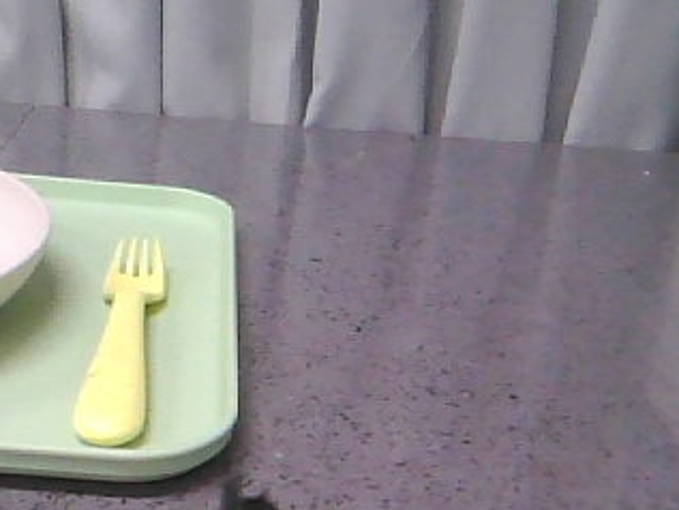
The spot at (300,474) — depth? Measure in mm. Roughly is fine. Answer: I'd say 313 mm.
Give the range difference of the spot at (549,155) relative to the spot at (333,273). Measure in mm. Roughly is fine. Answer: Approximately 266 mm.
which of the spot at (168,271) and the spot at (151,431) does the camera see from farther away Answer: The spot at (168,271) sits farther back.
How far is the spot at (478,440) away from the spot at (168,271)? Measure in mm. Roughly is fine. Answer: I'd say 167 mm.
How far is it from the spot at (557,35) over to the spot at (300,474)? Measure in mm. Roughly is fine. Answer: Around 513 mm, point to point.
